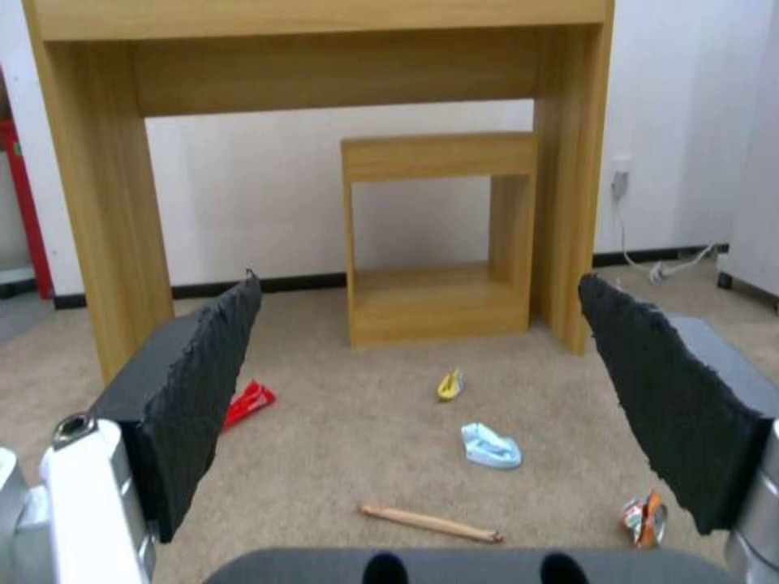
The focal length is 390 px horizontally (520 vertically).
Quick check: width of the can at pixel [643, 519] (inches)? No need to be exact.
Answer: ~3 in
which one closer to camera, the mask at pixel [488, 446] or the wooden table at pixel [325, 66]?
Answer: the mask
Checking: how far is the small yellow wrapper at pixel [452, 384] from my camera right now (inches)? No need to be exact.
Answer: ~39 in
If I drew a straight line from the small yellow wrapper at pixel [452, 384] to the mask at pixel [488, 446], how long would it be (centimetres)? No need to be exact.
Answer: ~22 cm
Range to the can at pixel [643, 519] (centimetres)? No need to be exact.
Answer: ~62 cm
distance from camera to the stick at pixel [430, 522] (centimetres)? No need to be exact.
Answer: ~68 cm
